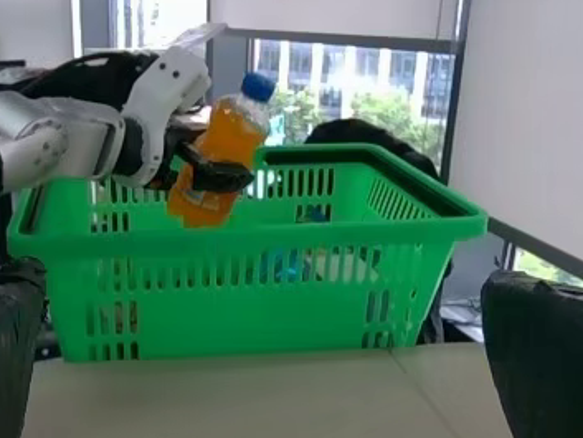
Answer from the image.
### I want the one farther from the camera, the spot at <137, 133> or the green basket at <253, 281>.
the green basket at <253, 281>

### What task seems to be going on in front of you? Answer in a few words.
Moving a bottle into or out of a basket

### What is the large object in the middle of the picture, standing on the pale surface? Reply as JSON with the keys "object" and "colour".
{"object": "plastic shopping basket", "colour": "green"}

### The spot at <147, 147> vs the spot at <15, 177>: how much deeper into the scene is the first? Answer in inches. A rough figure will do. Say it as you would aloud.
four inches

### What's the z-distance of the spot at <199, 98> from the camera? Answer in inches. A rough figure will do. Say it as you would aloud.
twenty-one inches

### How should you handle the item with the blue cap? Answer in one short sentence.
Keep a firm but gentle grip around its middle so it neither slips nor gets crushed.

